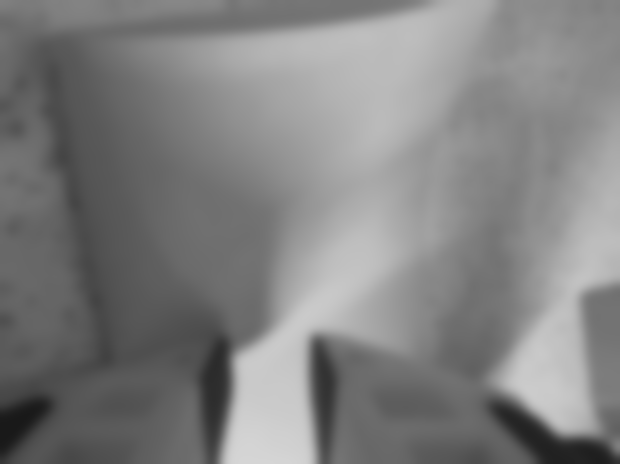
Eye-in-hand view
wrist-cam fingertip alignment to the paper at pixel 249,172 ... 0.1 in left, 1.5 in up.
